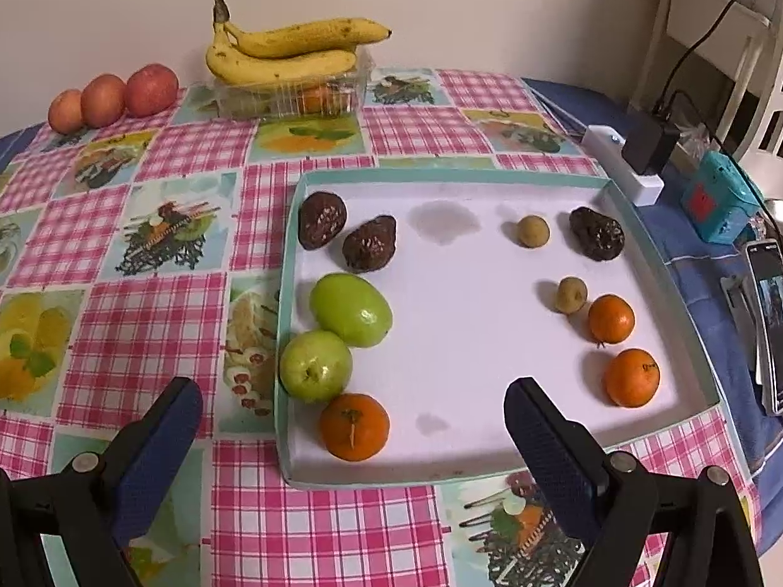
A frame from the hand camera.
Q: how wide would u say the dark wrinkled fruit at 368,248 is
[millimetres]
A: 37
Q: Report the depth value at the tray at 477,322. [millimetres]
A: 236
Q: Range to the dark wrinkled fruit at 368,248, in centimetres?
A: 24.3
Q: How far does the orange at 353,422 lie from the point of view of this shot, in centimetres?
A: 17.1
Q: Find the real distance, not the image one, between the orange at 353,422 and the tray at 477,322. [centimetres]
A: 10.9
